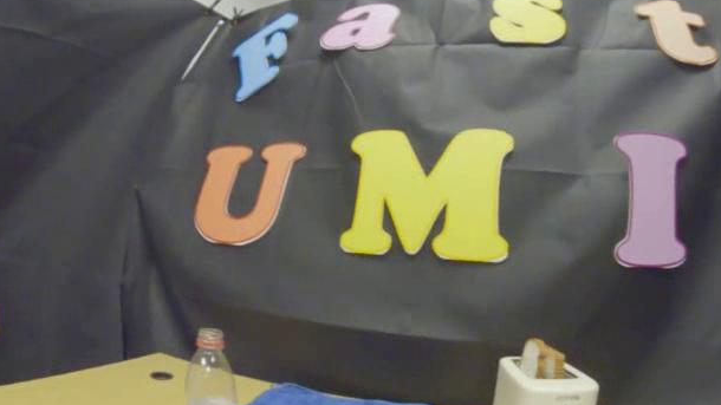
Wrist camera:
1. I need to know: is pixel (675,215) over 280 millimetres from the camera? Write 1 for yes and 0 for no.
1
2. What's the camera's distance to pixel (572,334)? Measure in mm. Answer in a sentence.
Measured from the camera, pixel (572,334) is 603 millimetres away.
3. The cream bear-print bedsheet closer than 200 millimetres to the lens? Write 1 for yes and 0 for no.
The camera can't see the cream bear-print bedsheet from here.
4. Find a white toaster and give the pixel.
(541,404)
